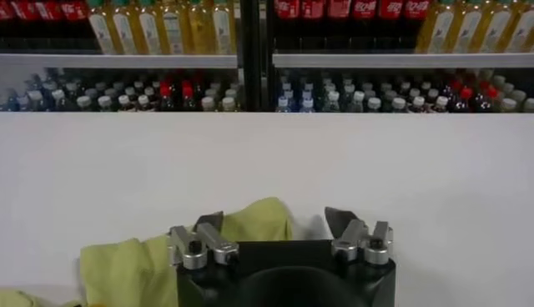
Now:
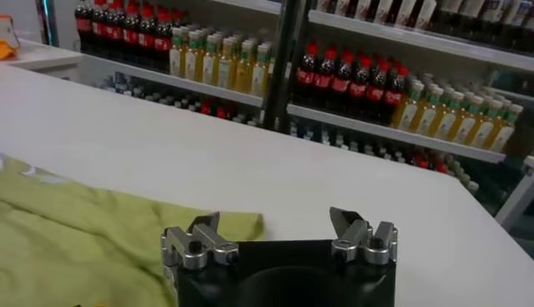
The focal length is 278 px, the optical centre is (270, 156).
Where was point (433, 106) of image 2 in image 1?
[476, 6]
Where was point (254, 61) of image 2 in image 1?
[210, 4]
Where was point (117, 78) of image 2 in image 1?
[44, 76]
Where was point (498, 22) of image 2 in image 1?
out of view
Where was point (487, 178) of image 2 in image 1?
out of view
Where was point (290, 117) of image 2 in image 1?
[279, 71]
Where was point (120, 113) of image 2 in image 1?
out of view
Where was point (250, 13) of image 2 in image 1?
out of view
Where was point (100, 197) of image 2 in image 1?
out of view
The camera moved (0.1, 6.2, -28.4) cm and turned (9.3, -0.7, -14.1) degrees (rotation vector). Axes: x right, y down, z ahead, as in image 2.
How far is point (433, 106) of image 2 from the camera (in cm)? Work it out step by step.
Same point in image 1: (476, 6)
Lens distortion: small
With the camera's turn undone = (476, 6) rotated by (-9.3, 0.7, 14.1) degrees = (493, 109)
Parallax in x = 493 - 433 = 60 px
Pixels from centre = 493 - 270 = 223 px
Depth = (focal length * move right - pixels from centre * move ahead) / parallax = (278 * 0.1 - 223 * (-28.4)) / 60 = (27.8 - (-6333.2)) / 60 = 6361 / 60 = 106.0 cm
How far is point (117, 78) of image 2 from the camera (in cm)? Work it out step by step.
Same point in image 1: (44, 76)
Lens distortion: small
With the camera's turn undone = (44, 76) rotated by (-9.3, 0.7, 14.1) degrees = (79, 75)
Parallax in x = 79 - 117 = -38 px
Pixels from centre = 79 - 270 = -191 px
Depth = (focal length * move right - pixels from centre * move ahead) / parallax = (278 * 0.1 - (-191) * (-28.4)) / (-38) = (27.8 - 5424.4) / (-38) = -5396.6 / (-38) = 142.0 cm
